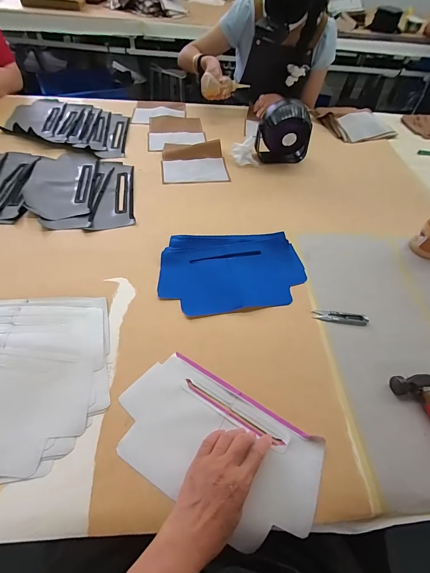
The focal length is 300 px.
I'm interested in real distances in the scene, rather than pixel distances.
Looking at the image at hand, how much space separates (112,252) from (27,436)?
364mm

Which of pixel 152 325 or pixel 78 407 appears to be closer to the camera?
pixel 78 407

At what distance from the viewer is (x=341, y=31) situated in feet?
6.332

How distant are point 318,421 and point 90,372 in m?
0.358

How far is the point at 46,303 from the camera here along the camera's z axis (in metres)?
0.542

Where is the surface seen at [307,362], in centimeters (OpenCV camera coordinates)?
(15.5, 12.7, 49.4)

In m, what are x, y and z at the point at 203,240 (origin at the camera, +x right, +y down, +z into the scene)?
(-0.025, -0.103, 0.653)

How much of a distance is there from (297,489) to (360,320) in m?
0.309

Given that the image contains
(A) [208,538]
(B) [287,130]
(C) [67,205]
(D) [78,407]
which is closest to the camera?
(A) [208,538]

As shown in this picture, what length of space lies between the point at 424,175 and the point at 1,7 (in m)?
2.409

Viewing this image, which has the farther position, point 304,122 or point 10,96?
point 10,96

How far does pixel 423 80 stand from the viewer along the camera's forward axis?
1975 millimetres

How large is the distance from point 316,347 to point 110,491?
36.7 centimetres

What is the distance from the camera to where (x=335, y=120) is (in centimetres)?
102.9

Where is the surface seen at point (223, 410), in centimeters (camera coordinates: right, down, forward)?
(1.2, 18.5, 44.2)

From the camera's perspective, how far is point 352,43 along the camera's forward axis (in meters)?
2.134

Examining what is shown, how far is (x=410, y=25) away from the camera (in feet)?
6.327

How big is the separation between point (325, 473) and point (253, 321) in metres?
0.250

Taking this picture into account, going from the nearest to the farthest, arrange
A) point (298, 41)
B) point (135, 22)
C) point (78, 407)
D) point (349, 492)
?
point (349, 492), point (78, 407), point (298, 41), point (135, 22)

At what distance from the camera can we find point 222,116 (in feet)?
3.423

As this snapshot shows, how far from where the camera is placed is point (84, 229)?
67.1 cm

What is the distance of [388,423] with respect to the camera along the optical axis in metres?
0.456

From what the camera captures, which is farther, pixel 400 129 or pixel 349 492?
pixel 400 129
